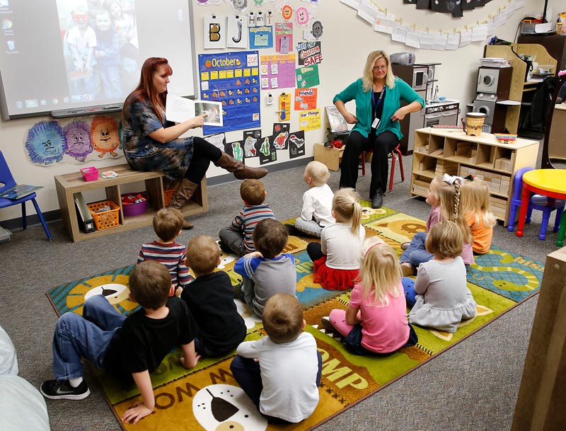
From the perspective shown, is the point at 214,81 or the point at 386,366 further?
the point at 214,81

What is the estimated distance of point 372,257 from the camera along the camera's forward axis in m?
2.19

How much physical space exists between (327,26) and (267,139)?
4.47 ft

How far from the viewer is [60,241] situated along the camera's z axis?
12.1ft

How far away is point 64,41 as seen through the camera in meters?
3.74

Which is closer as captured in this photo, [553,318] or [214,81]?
[553,318]

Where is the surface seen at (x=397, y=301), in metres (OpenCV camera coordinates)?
(0.51, 0.38, 2.23)

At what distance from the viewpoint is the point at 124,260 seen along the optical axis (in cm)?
339

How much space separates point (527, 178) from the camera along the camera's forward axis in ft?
11.3

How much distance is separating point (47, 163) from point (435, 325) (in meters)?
3.13

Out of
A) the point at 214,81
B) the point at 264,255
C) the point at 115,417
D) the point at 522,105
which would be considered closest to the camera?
the point at 115,417

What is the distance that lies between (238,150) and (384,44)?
227 centimetres

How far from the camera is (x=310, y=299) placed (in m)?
2.81

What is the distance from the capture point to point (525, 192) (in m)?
3.54

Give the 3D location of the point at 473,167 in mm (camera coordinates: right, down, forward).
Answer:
(1537, -388, 4020)

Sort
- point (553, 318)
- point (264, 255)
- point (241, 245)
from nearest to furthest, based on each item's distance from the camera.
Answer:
point (553, 318) < point (264, 255) < point (241, 245)

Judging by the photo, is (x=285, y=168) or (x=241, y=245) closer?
(x=241, y=245)

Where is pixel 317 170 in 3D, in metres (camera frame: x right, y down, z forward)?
(0.24, -0.31, 3.43)

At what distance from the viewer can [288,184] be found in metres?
4.85

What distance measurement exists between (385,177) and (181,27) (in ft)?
7.14

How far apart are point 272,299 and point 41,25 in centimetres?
302

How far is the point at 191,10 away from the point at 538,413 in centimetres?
398

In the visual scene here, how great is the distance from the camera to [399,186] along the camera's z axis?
4824 millimetres
